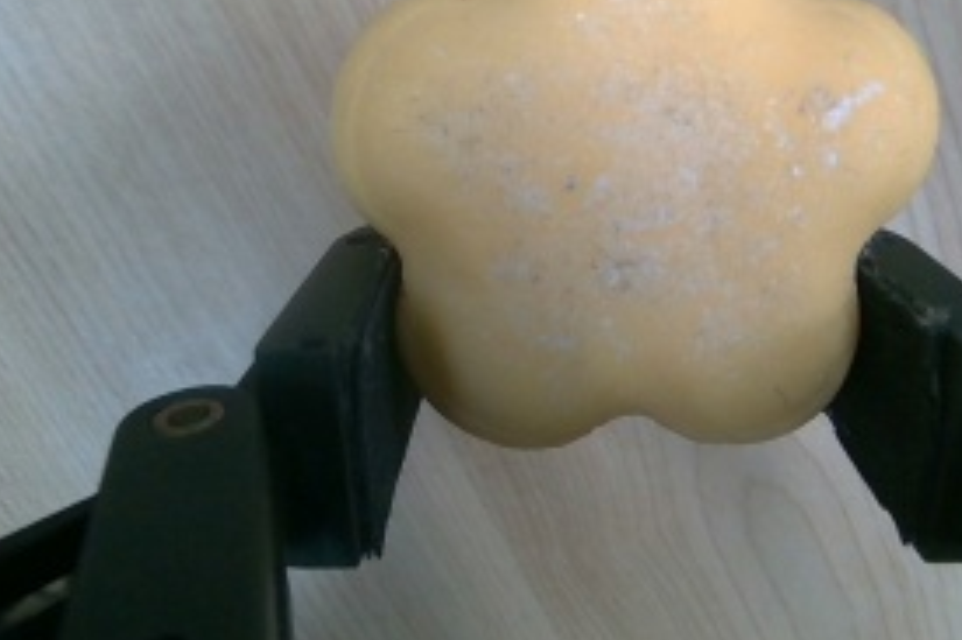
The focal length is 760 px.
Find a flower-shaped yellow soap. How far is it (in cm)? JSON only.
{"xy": [638, 124], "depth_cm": 6.6}
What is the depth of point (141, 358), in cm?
12.9
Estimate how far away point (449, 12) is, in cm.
6.7
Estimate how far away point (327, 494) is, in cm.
6.8
